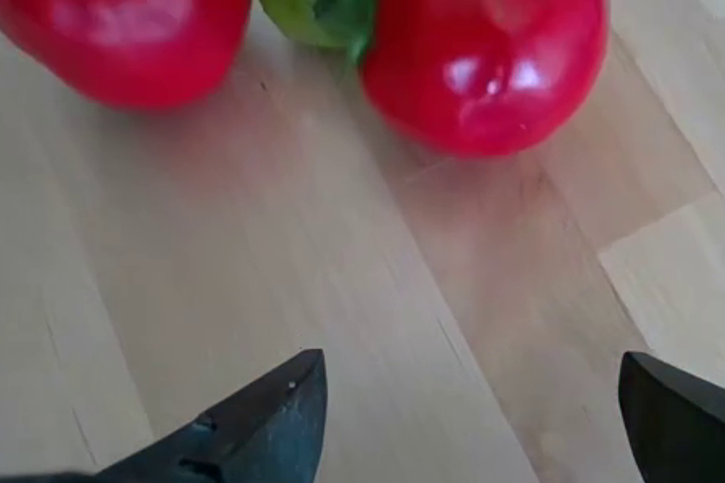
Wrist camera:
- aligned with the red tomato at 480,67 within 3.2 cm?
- No.
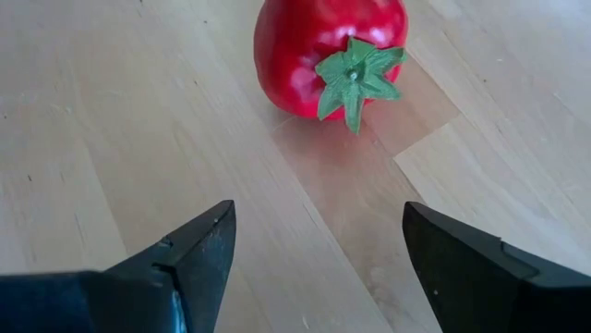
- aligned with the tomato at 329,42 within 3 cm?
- No.
